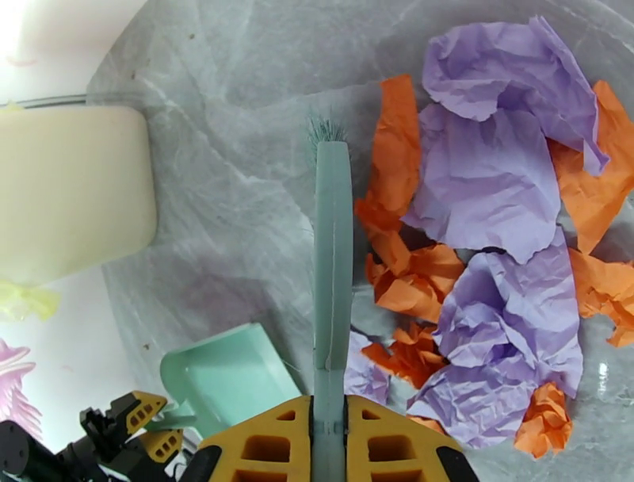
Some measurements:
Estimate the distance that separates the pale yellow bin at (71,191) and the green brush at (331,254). 30.7 cm
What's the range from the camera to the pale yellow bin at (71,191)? 24.9 cm
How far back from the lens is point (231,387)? 28.1 cm
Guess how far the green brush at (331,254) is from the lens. 7.7 cm
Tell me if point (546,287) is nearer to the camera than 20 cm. yes
